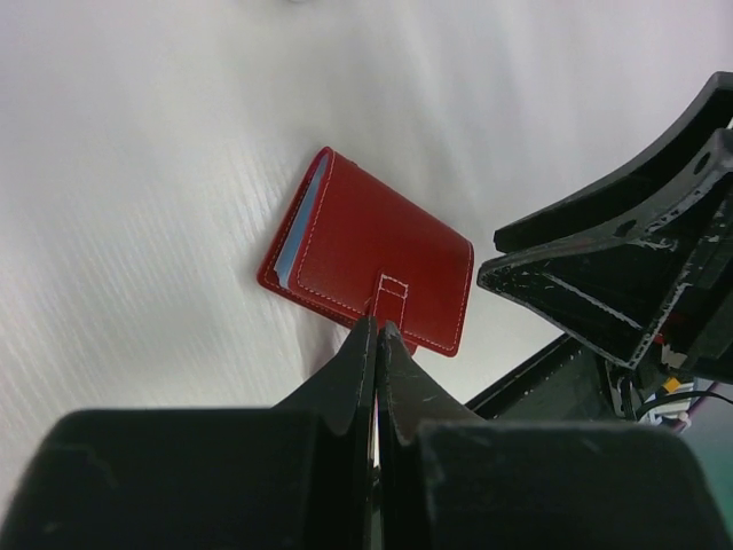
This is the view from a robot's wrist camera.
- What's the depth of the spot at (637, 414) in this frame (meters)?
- The estimated depth of the spot at (637, 414) from the camera is 0.382 meters.
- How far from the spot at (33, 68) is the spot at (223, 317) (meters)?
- The actual distance between the spot at (223, 317) and the spot at (33, 68) is close to 0.120 meters.
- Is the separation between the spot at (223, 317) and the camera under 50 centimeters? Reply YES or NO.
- YES
